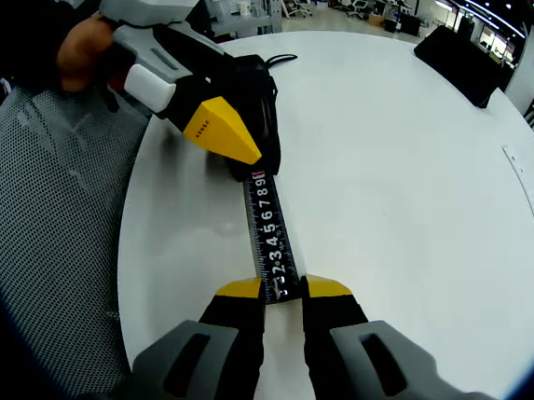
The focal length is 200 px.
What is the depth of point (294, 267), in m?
0.115
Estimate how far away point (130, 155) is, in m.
0.202
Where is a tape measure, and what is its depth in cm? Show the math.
Position in the image: (271, 246)
Edges: (251, 241), (286, 232)
Size in pixels = √((286 − 251)² + (241 − 232)²) = 36 px
Real size ≈ 2.3 cm
Depth = focal length × real size ÷ size in pixels = 200 × 2.3 ÷ 36 = 12.8 cm
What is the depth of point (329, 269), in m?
0.126
